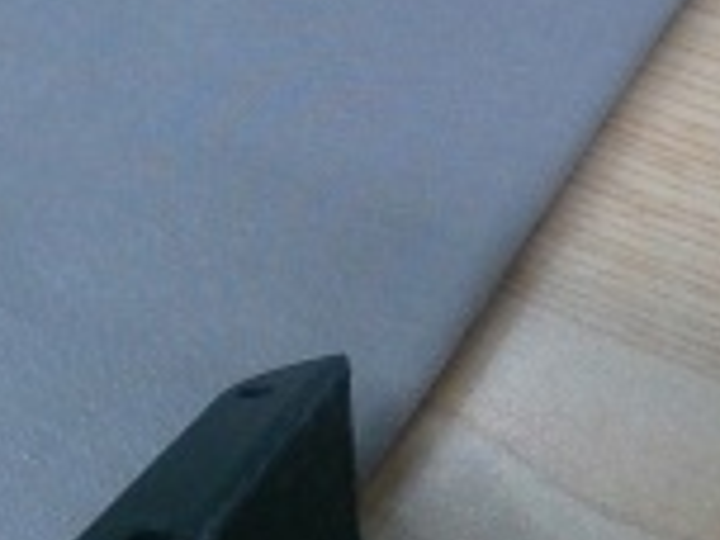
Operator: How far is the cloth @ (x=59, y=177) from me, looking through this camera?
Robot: approx. 14.6 cm
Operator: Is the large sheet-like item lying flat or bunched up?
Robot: The part in view is lying flat.
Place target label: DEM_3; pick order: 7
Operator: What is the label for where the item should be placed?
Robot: The place target label is DEM_3.
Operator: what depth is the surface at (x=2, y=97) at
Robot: approx. 15.6 cm
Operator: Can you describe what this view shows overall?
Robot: A smooth, bluish-grey sheet of material covers most of the view, with its edge running diagonally. To the right is a pale surface with wood grain. A dark gripper finger reaches in from the bottom.
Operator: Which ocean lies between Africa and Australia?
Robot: The Indian Ocean lies between Africa and Australia.
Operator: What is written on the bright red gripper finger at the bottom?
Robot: The gripper finger is dark, almost black, rather than bright red, and no writing can be seen on it.
